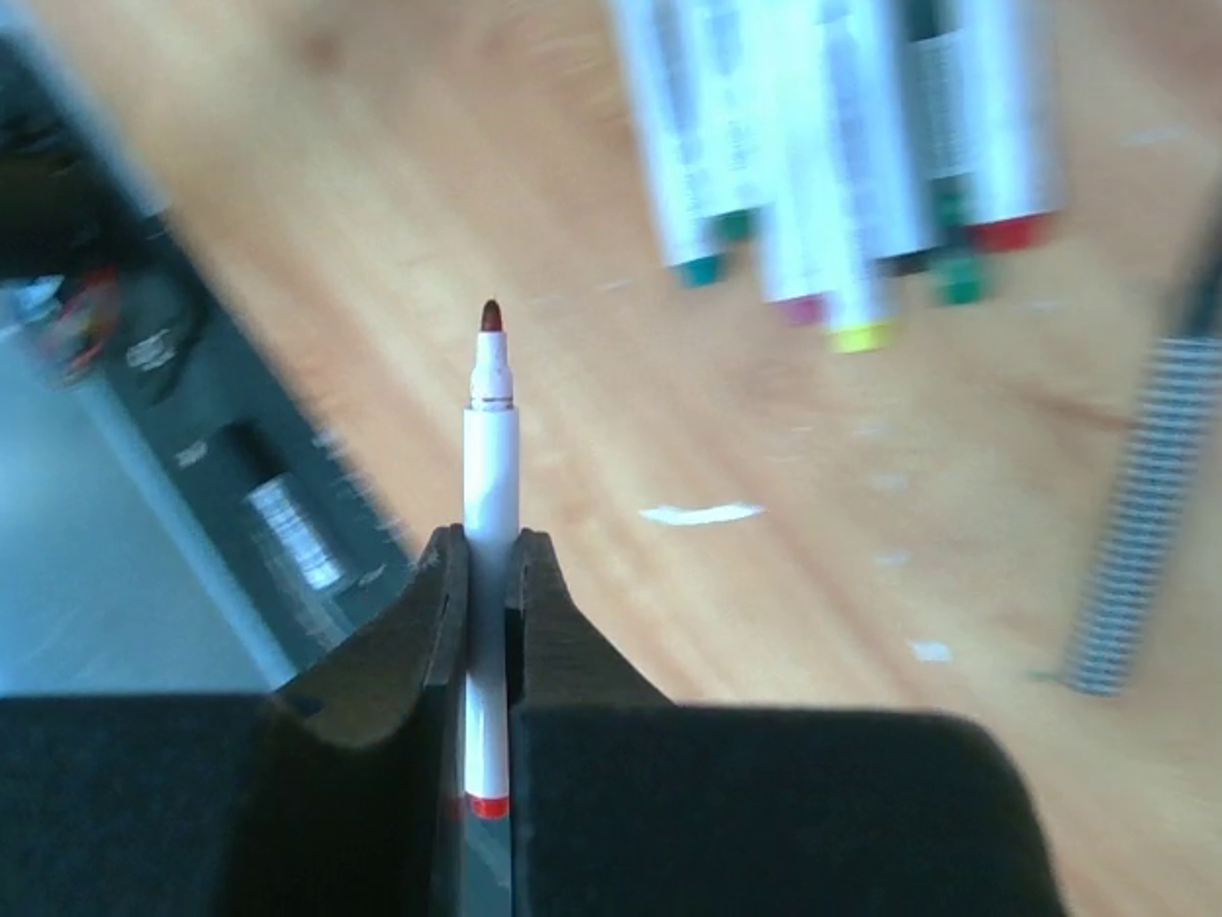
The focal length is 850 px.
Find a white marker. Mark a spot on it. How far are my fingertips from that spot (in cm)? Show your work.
Where the fingertips would meet: at (498, 553), depth ≈ 14.9 cm
White marker: at (1009, 138), depth ≈ 17.8 cm
Forward = object depth - fingertip depth = 17.8 - 14.9 = 2.9 cm
Right of the fingertips ≈ 10.7 cm
Down from the fingertips ≈ -8.4 cm
Distance = √(forward² + right² + down²) = √(2.9² + 10.7² + (-8.4)²) = 13.9 cm
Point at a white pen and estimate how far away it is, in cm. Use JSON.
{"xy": [490, 408], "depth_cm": 13.4}
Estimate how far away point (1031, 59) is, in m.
0.18
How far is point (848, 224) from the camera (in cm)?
20.0
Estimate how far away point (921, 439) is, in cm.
21.0
